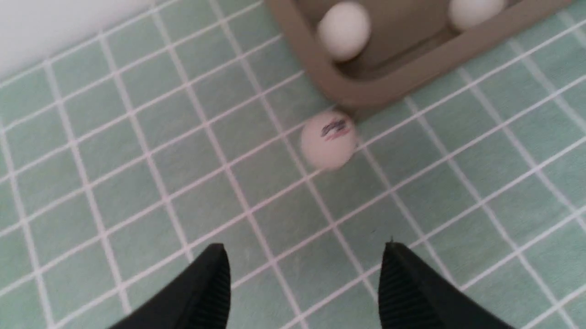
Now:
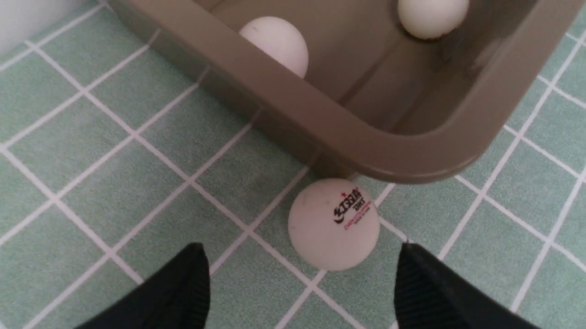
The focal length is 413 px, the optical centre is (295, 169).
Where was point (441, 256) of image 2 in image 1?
[399, 188]
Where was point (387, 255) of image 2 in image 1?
[363, 175]
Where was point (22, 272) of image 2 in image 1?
[158, 116]
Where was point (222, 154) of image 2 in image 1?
[285, 83]
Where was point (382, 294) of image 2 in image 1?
[347, 196]
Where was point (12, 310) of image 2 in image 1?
[148, 134]
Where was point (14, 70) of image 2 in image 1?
[185, 0]
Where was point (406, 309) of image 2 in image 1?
on the gripper
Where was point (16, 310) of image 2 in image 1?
[150, 134]
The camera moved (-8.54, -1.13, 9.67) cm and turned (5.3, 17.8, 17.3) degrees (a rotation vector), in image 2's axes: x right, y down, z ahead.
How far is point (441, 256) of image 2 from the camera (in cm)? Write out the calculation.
Same point in image 1: (399, 188)
Lens distortion: small
Corrected for the turn = (399, 188) rotated by (-5.3, -17.8, -17.3) degrees = (277, 213)
Disparity in x = 277 - 441 = -164 px
Pixels from centre = 277 - 295 = -18 px
Depth = (focal length × move right - pixels from centre × move ahead) / disparity = (413 × (-8.54) - (-18) × 9.67) / (-164) = (-3527.02 - (-174.06)) / (-164) = -3352.96 / (-164) = 20.4 cm
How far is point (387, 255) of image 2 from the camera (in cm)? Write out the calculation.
Same point in image 1: (363, 175)
Lens distortion: small
Corrected for the turn = (363, 175) rotated by (-5.3, -17.8, -17.3) degrees = (240, 212)
Disparity in x = 240 - 387 = -147 px
Pixels from centre = 240 - 295 = -55 px
Depth = (focal length × move right - pixels from centre × move ahead) / disparity = (413 × (-8.54) - (-55) × 9.67) / (-147) = (-3527.02 - (-531.85)) / (-147) = -2995.17 / (-147) = 20.4 cm
